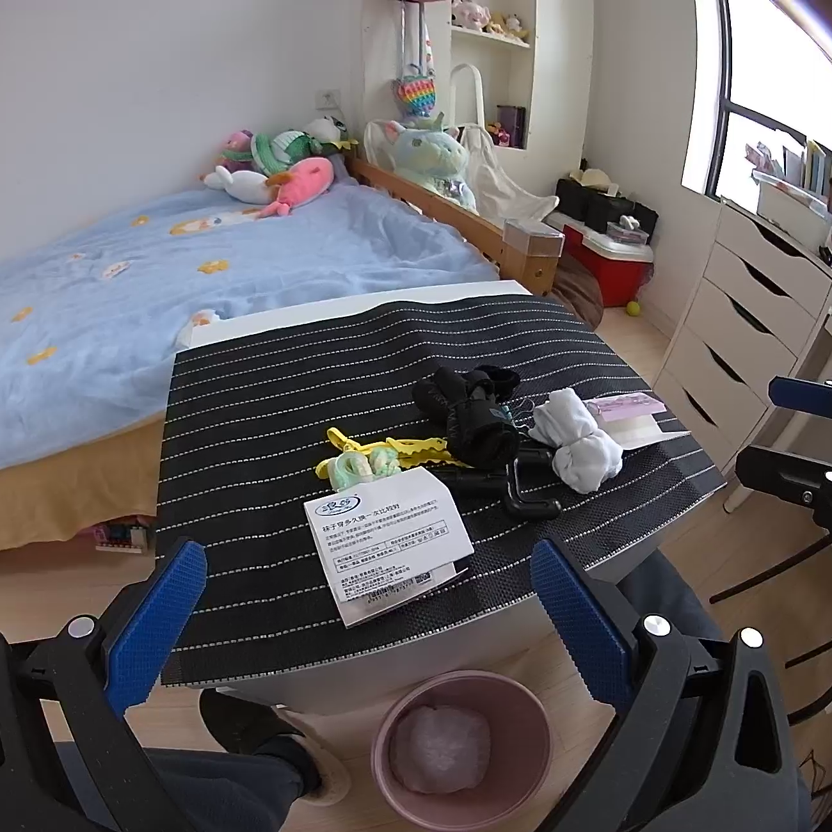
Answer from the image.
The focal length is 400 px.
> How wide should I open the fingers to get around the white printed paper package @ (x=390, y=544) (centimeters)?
Somewhere near 6.6 centimeters.
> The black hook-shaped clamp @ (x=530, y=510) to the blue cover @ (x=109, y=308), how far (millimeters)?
approx 733 millimeters
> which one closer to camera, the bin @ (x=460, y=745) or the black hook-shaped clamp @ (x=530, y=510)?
The black hook-shaped clamp is nearer the lens.
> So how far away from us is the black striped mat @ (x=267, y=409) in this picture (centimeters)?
The camera is 29.0 centimeters from the black striped mat @ (x=267, y=409).
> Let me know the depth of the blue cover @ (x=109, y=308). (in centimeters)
Close to 58.3 centimeters.
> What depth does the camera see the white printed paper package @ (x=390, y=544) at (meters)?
0.167 meters.
